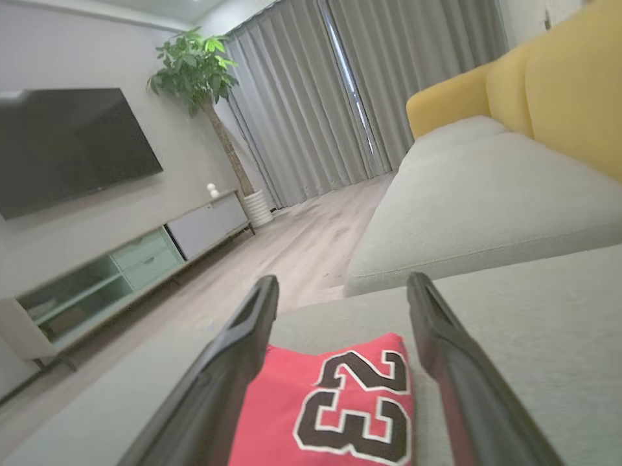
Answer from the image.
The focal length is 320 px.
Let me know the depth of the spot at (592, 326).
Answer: 22.6 cm or so.
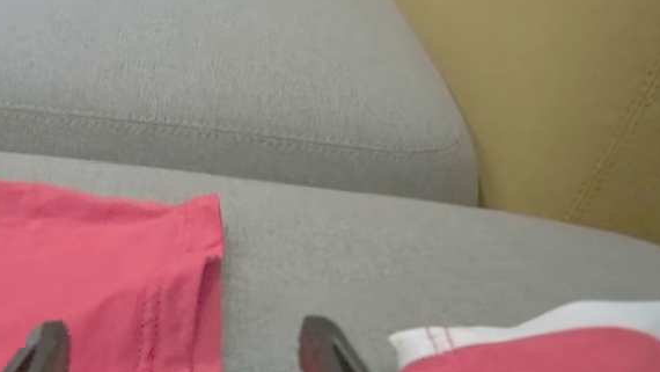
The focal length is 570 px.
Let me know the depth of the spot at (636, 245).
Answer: 35.5 cm or so.
